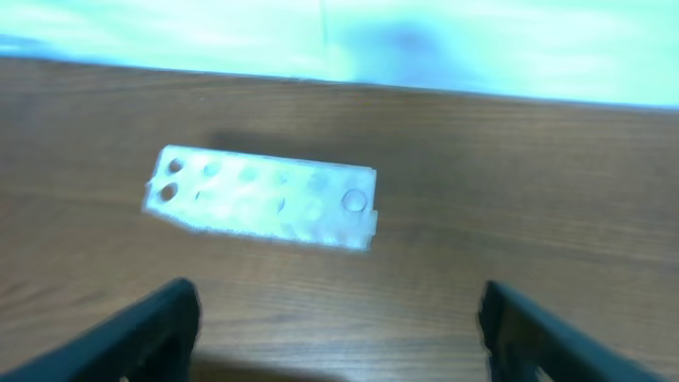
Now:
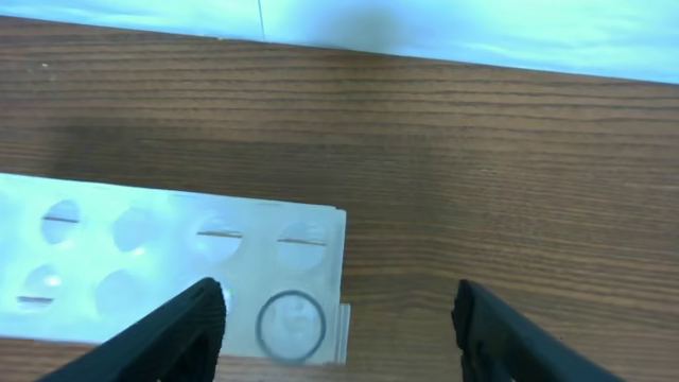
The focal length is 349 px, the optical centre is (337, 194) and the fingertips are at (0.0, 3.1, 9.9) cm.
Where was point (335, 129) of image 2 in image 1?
[371, 135]
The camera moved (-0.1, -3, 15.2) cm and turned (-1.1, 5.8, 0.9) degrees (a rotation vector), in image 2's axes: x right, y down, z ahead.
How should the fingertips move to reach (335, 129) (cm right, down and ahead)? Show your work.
Match in image 1: (371, 135)
Lens distortion: small
Without the rotation = (371, 135) rotated by (1.1, -5.8, -0.9) degrees = (335, 128)
Parallax in y = 128 − 129 = -1 px, too small to triangulate
Depth ≈ 24.4 cm
Right of the camera = (x − centre x) × depth ÷ focal length = (335 − 337) × 24.4 ÷ 349 = -0.1 cm
Down from the camera = (y − centre y) × depth ÷ focal length = (129 − 194) × 24.4 ÷ 349 = -4.5 cm
From the fingertips = (right, down, depth) − fingertips = (-0.1, -4.5, 24.4) − (0.0, 3.1, 9.9) = (-0.1, -7.6, 14.5) cm
Between the fingers? no
